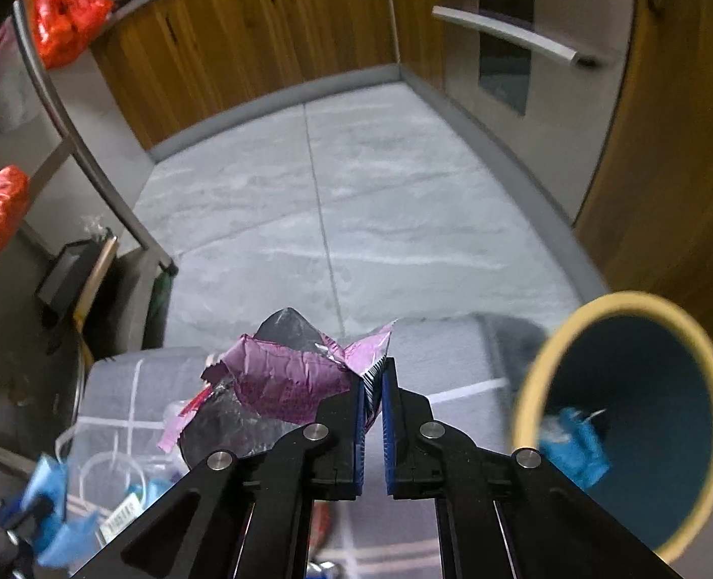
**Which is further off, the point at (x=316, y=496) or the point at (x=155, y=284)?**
the point at (x=155, y=284)

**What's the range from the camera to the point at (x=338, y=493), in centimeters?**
approximately 6.2 centimeters

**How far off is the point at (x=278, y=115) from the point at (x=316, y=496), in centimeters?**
approximately 137.6 centimeters

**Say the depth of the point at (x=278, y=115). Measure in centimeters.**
approximately 114.3 centimeters

